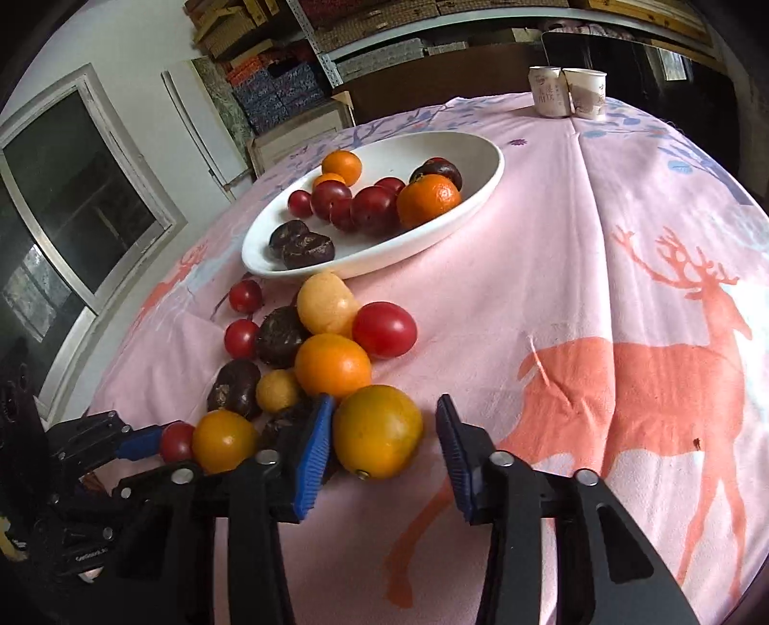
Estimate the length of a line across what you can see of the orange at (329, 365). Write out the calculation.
Actual span ≈ 3.8 cm
Edges: (295, 360), (371, 372)
Apparent span = √((371 − 295)² + (372 − 360)²) = 77 px
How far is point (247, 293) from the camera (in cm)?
22.8
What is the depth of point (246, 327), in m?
0.191
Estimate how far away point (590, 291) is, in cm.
13.3
